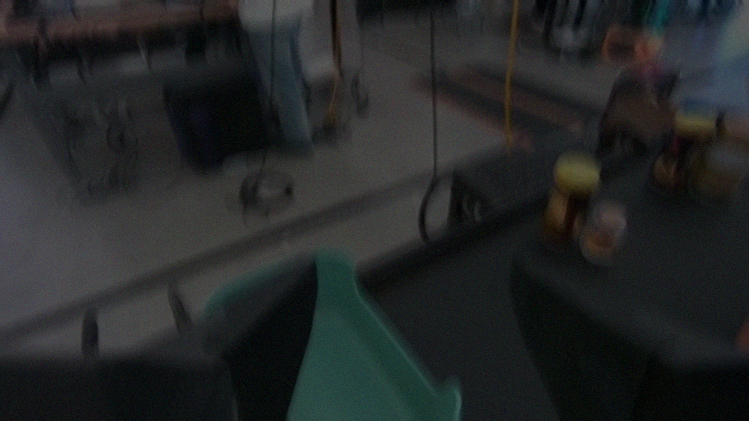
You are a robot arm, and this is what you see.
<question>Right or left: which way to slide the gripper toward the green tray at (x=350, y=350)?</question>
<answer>Left.</answer>
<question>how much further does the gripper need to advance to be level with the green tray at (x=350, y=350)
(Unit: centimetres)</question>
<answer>21.5 cm.</answer>
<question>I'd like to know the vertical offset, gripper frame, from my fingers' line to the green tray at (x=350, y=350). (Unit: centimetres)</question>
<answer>Down 20.3 cm.</answer>
